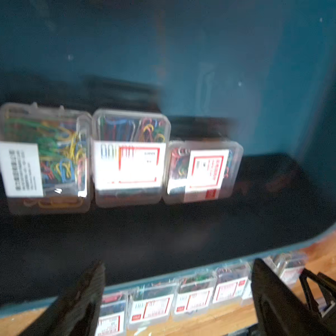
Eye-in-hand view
How far to the side of the end effector does the storage box at (284, 72) lie? Measure in centimeters. A rough figure will do. Spell it out. right: ten centimetres
How far should the fingers shift up or down, in the wrist frame, to be in line with the storage box at (284, 72)? Measure in centimeters. A rough figure will do. Spell it out. up: eight centimetres
How much does the wrist need to advance for the fingertips to be even with the storage box at (284, 72)? Measure in centimeters. A rough figure will do. Spell it out. thirteen centimetres
